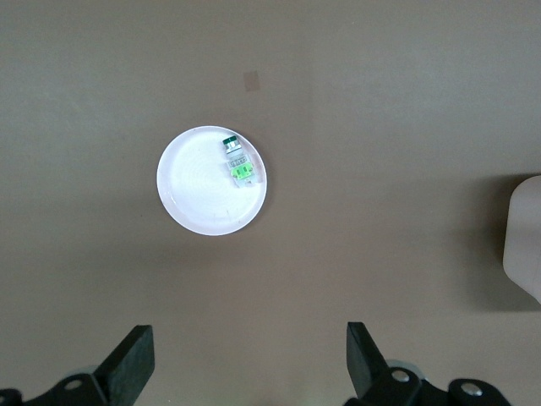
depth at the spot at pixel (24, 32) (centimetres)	52
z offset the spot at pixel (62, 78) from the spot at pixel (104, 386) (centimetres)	42
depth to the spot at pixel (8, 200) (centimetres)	58
